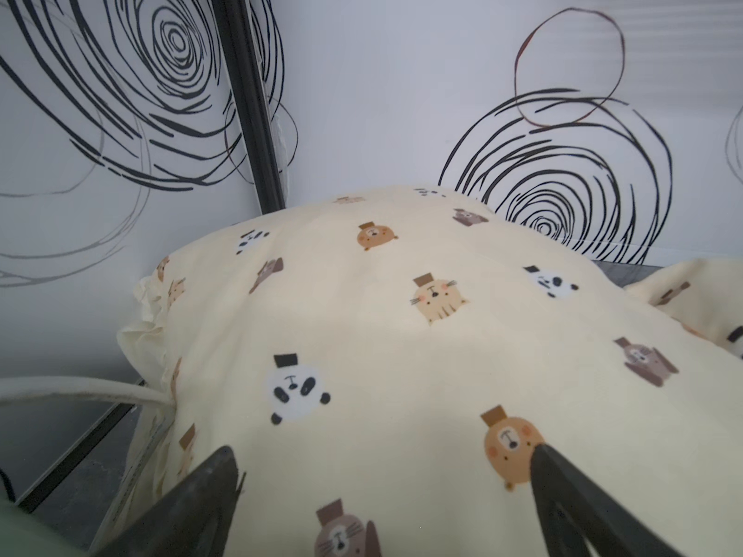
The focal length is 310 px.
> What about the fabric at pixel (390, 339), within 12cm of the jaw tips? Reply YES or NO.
YES
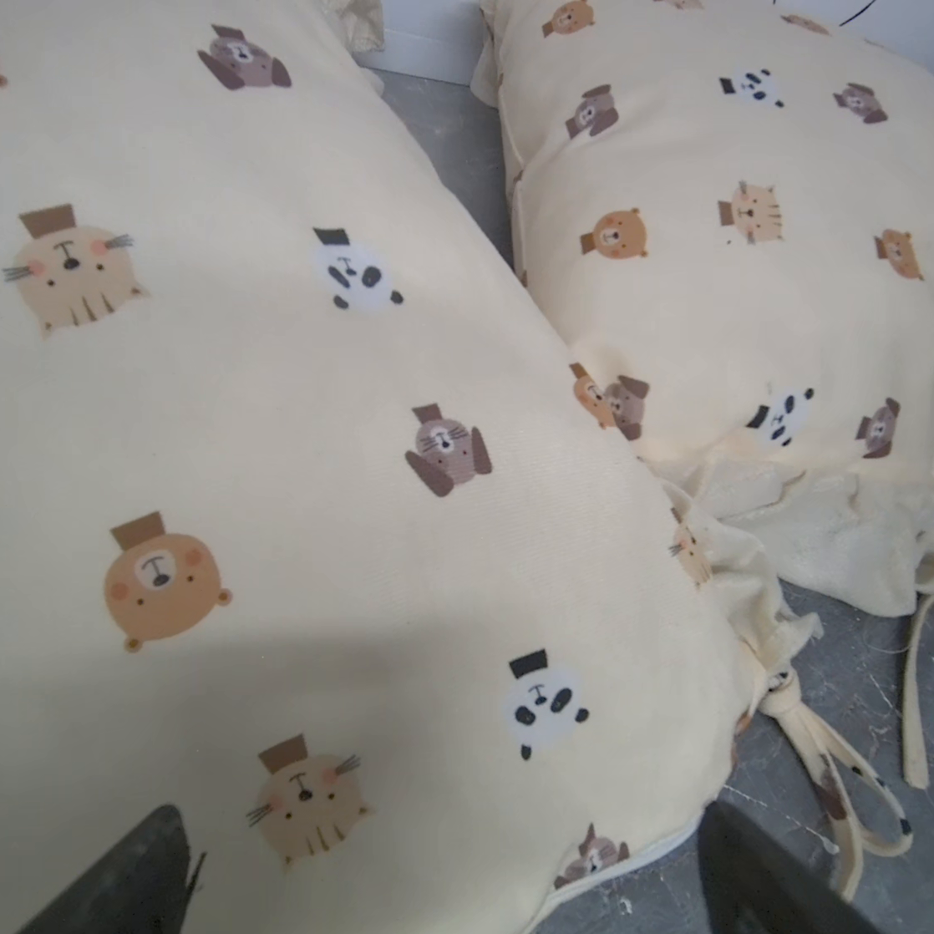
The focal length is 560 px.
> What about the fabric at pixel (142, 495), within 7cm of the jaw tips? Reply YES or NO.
NO
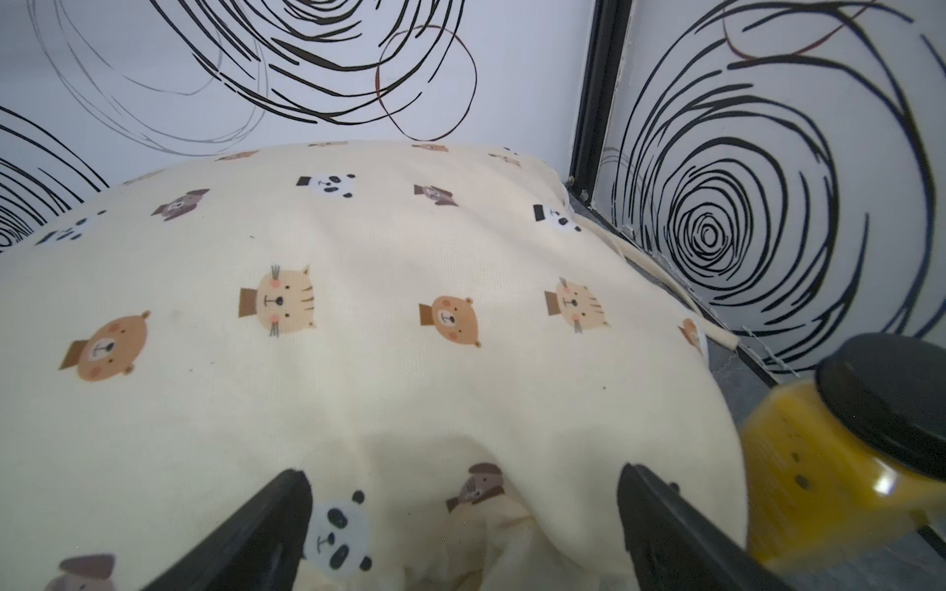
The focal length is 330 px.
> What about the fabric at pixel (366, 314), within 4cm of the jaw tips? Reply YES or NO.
NO
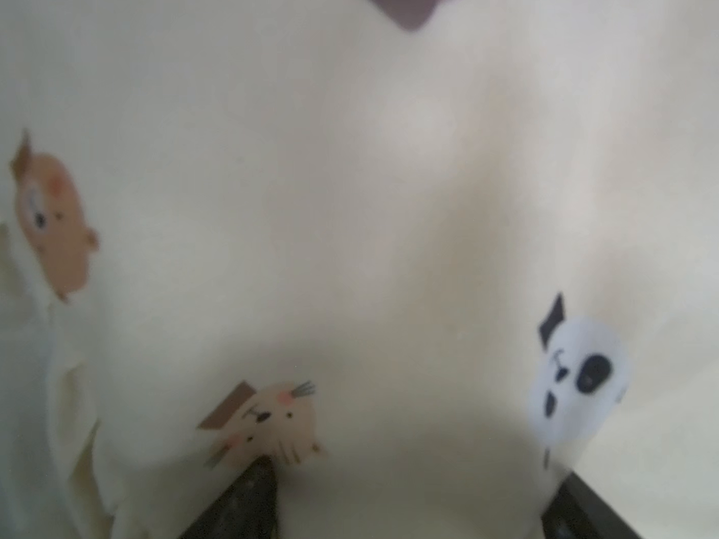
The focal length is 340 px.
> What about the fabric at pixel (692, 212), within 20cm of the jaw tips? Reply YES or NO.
YES
